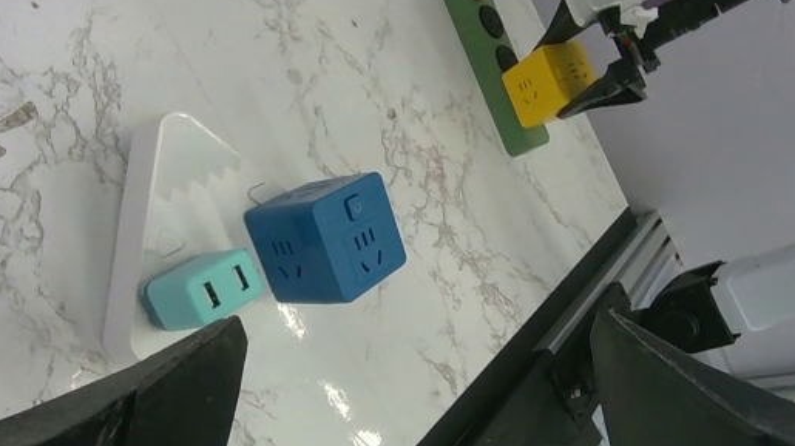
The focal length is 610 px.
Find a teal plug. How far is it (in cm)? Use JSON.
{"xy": [199, 292], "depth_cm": 27.3}
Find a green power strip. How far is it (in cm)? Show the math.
Pixel: (477, 22)
Edges: (464, 46), (504, 29)
Size in pixels = √((504 - 464)² + (46 - 29)²) = 43 px
Actual size ≈ 4.6 cm
Distance from the camera = focal length × actual size / size in pixels = 610 × 4.6 / 43 = 65.3 cm
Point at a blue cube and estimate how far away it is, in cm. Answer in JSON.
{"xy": [326, 238], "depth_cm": 31.6}
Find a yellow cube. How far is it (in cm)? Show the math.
Pixel: (542, 84)
Edges: (514, 105), (584, 54)
Size in pixels = √((584 - 514)² + (105 - 54)²) = 87 px
Actual size ≈ 8.1 cm
Distance from the camera = focal length × actual size / size in pixels = 610 × 8.1 / 87 = 56.8 cm
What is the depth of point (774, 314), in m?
0.500
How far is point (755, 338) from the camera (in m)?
0.861
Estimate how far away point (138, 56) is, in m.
0.369
